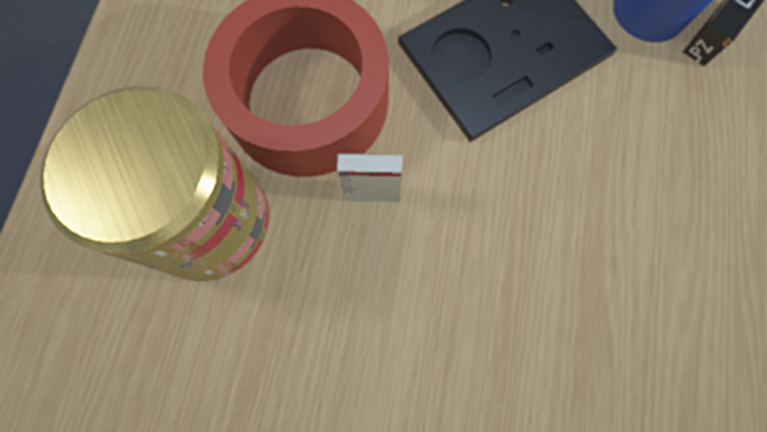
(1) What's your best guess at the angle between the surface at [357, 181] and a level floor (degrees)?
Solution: About 90 deg
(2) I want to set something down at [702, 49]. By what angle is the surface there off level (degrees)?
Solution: About 90 deg
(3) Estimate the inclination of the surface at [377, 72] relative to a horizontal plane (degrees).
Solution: About 0 deg
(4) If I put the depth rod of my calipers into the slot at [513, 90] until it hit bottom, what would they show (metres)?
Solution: About 0.005 m
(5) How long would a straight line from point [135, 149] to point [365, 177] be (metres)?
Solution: About 0.110 m
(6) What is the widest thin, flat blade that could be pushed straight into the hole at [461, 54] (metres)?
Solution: About 0.039 m
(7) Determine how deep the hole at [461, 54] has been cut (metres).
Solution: About 0.007 m
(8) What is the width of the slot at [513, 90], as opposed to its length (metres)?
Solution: About 0.009 m
